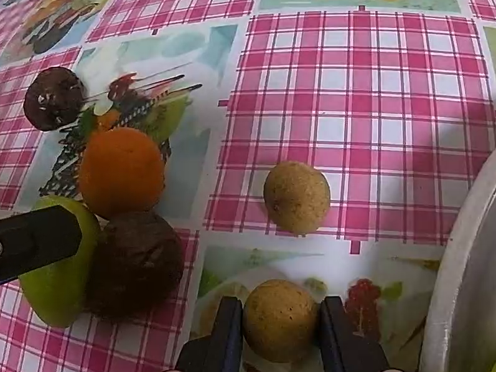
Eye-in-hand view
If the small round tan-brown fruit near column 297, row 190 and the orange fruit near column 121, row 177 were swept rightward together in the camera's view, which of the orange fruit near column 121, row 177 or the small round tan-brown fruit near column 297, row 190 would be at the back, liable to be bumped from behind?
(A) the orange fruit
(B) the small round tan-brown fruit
A
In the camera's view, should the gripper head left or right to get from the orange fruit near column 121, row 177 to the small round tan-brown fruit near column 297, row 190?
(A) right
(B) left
A
